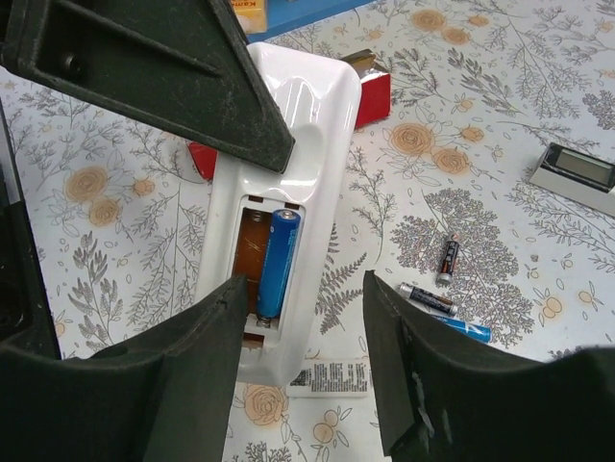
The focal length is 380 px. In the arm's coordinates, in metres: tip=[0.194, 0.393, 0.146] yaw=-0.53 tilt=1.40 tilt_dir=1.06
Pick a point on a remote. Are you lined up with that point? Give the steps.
Remote: pixel (312, 126)
Spot straight below the gripper: (304, 283)
Gap right in the picture ~ 0.006 m
Gap up in the picture ~ 0.041 m
Picture right, in the arm's axes = (cos(yaw), sin(yaw)) = (cos(-0.53), sin(-0.53)) = (0.863, -0.506)
Picture up, in the arm's axes = (-sin(yaw), cos(yaw)) = (0.506, 0.863)
Move = gap right * picture right + gap up * picture up = 0.006 * (0.863, -0.506) + 0.041 * (0.506, 0.863) = (0.026, 0.032) m
Target = tip + move = (0.194, 0.393) + (0.026, 0.032) = (0.220, 0.425) m
Length of the move = sqrt(0.026**2 + 0.032**2) = 0.041 m
Lined up (within 0.02 m)? 0.041 >= 0.02, so no
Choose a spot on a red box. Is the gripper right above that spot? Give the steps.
Red box: pixel (373, 96)
Spot straight below the gripper: (304, 283)
Gap right in the picture ~ 0.051 m
Gap up in the picture ~ 0.217 m
Picture right, in the arm's axes = (cos(yaw), sin(yaw)) = (cos(-0.53), sin(-0.53)) = (0.863, -0.506)
Picture up, in the arm's axes = (-sin(yaw), cos(yaw)) = (0.506, 0.863)
Move = gap right * picture right + gap up * picture up = 0.051 * (0.863, -0.506) + 0.217 * (0.506, 0.863) = (0.154, 0.161) m
Target = tip + move = (0.194, 0.393) + (0.154, 0.161) = (0.348, 0.554) m
Length of the move = sqrt(0.154**2 + 0.161**2) = 0.223 m
Lined up (within 0.02 m)? 0.223 >= 0.02, so no
